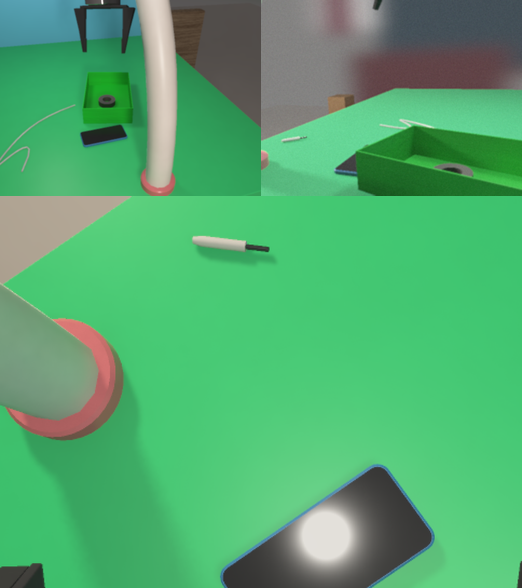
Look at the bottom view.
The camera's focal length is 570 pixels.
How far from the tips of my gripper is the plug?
around 366 mm
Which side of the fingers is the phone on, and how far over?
43 mm right
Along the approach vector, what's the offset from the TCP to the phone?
around 253 mm
